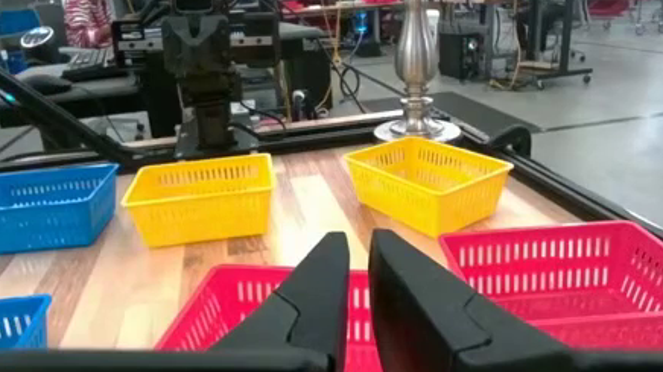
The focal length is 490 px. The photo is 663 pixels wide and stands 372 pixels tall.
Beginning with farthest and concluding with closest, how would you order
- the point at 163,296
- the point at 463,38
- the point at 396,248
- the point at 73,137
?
the point at 463,38, the point at 73,137, the point at 163,296, the point at 396,248

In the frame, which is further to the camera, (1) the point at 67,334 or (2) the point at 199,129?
(2) the point at 199,129

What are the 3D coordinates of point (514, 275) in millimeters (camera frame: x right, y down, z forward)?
(139, 68, 384)

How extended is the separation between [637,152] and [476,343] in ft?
10.407

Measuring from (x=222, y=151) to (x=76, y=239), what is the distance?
0.797ft

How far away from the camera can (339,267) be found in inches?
3.34

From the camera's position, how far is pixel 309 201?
1.943 feet

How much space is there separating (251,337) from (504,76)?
14.023ft

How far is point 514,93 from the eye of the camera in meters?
3.830

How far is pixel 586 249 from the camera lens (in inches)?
15.15

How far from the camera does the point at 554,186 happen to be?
569 mm

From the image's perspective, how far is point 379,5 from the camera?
3.828 meters

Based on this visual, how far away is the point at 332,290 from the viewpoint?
0.250 feet

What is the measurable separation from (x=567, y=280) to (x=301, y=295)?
37.0cm

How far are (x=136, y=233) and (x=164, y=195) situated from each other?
0.063 meters

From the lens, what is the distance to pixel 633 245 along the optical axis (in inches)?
14.77

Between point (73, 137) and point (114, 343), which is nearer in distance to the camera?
point (114, 343)

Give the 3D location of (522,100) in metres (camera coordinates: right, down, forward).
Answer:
(1.372, -0.616, 3.593)

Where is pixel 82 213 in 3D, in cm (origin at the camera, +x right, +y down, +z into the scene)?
(-25.7, 2.8, 50.3)

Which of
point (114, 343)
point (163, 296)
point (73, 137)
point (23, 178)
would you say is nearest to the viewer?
point (114, 343)

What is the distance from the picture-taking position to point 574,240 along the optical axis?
0.382 metres

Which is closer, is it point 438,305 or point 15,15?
point 438,305

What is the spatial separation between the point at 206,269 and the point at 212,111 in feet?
1.024
